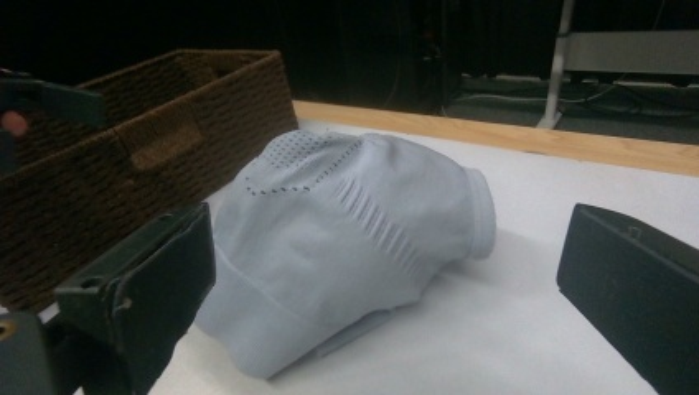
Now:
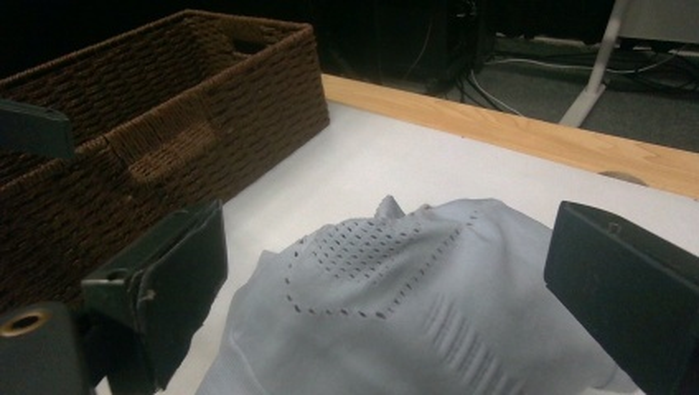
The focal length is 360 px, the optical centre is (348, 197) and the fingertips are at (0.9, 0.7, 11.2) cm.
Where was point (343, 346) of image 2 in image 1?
[284, 214]
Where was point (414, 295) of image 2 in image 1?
[329, 178]
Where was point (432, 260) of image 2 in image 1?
[342, 158]
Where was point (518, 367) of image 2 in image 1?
[398, 217]
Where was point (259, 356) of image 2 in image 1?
[230, 241]
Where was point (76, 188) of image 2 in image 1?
[90, 169]
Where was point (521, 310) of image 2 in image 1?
[400, 184]
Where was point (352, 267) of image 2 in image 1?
[287, 160]
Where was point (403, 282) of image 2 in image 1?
[322, 169]
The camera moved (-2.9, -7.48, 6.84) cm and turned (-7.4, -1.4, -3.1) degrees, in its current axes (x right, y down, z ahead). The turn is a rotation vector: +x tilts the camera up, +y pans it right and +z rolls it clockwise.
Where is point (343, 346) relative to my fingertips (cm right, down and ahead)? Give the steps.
Same point in image 1: (284, 214)
Lens distortion: small
With the camera's turn undone = (284, 214) rotated by (7.4, 1.4, 3.1) degrees = (293, 164)
Shift in y = 164 - 346 = -182 px
Pixels from centre = 164 - 197 = -33 px
Depth = (focal length * move down - pixels from centre * move ahead) / shift = (360 * (-7.48) - (-33) * 6.84) / (-182) = (-2692.8 - (-225.72)) / (-182) = -2467.08 / (-182) = 13.6 cm
Right of the camera = (x - centre x) * depth / focal length = (343 - 348) * 13.6 / 360 = -0.2 cm
Down from the camera = (y - centre y) * depth / focal length = (346 - 197) * 13.6 / 360 = 5.6 cm
Offset = (right, down, depth) - fingertips = (-0.2, 5.6, 13.6) - (0.9, 0.7, 11.2) = (-1.1, 4.9, 2.4) cm
Between the fingers? no
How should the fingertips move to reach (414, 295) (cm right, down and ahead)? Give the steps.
Same point in image 1: (329, 178)
Lens distortion: small
With the camera's turn undone = (329, 178) rotated by (7.4, 1.4, 3.1) degrees = (340, 130)
Shift in y = 130 - 295 = -165 px
Pixels from centre = 130 - 197 = -67 px
Depth = (focal length * move down - pixels from centre * move ahead) / shift = (360 * (-7.48) - (-67) * 6.84) / (-165) = (-2692.8 - (-458.28)) / (-165) = -2234.52 / (-165) = 13.5 cm
Right of the camera = (x - centre x) * depth / focal length = (414 - 348) * 13.5 / 360 = 2.5 cm
Down from the camera = (y - centre y) * depth / focal length = (295 - 197) * 13.5 / 360 = 3.7 cm
Offset = (right, down, depth) - fingertips = (2.5, 3.7, 13.5) - (0.9, 0.7, 11.2) = (1.6, 3.0, 2.3) cm
Between the fingers? no
